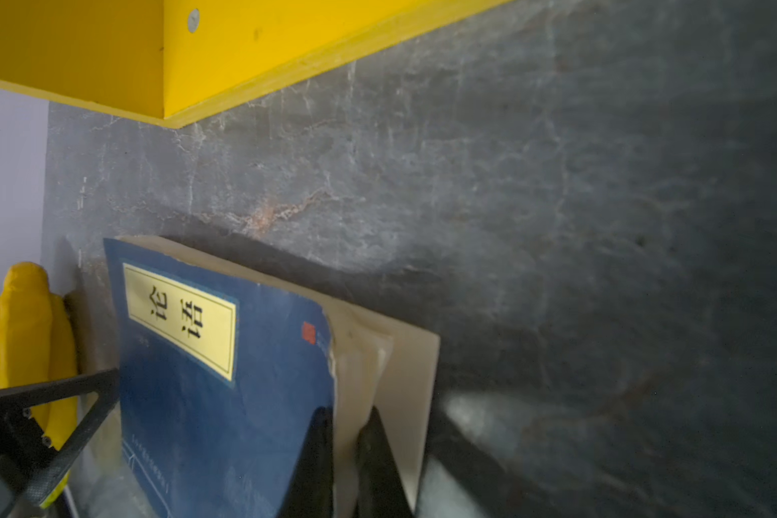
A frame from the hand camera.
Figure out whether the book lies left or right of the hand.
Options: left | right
left

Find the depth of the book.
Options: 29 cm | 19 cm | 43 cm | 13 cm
13 cm

